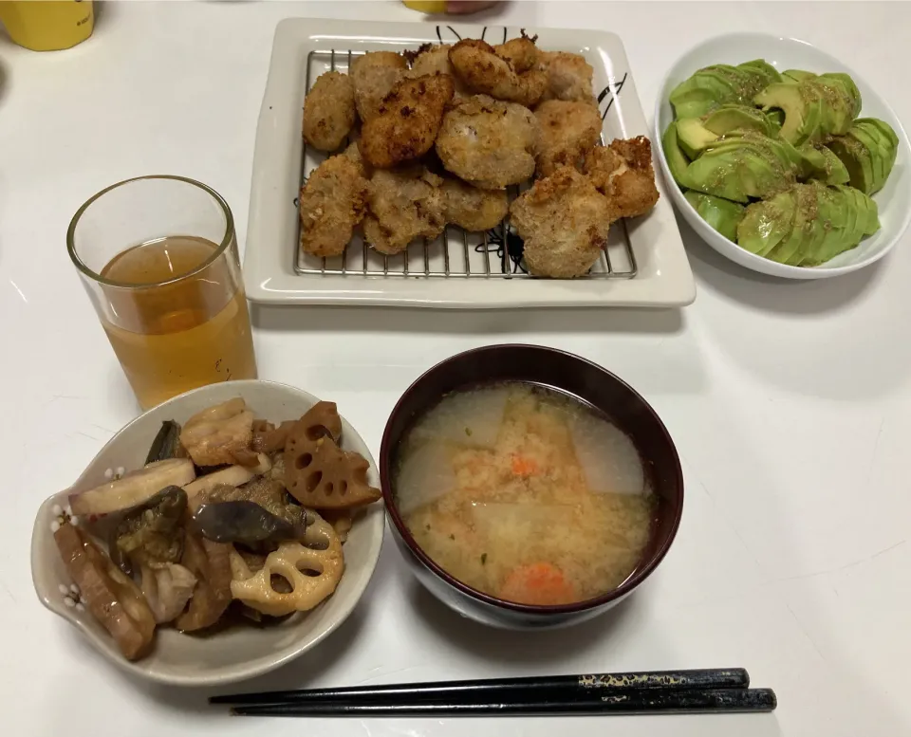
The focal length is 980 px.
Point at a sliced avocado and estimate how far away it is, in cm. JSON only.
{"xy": [744, 167], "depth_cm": 56.3}
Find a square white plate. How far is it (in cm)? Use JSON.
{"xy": [487, 268], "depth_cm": 54.5}
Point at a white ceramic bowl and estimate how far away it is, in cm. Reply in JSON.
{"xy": [231, 642], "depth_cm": 37.9}
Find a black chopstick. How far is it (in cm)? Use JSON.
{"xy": [538, 708], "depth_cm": 40.0}
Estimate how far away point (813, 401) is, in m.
0.517
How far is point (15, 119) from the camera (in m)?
0.598
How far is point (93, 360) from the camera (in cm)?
49.6
